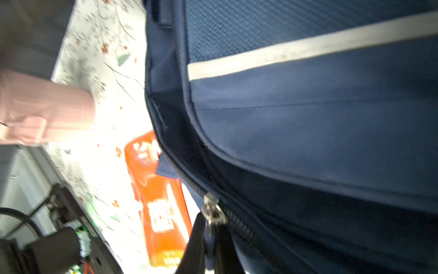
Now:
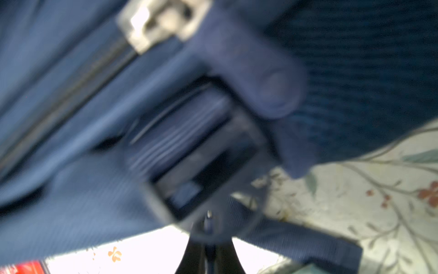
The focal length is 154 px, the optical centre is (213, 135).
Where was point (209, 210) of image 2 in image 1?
moved
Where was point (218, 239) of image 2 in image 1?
moved
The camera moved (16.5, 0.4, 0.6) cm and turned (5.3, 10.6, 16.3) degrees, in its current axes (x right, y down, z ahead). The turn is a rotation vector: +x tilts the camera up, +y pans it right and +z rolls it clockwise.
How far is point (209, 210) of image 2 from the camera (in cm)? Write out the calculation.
Same point in image 1: it moved, so can't triangulate
Estimated depth ≈ 7.0 cm
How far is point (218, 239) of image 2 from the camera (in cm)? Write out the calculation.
Same point in image 1: it moved, so can't triangulate
Estimated depth ≈ 7.2 cm
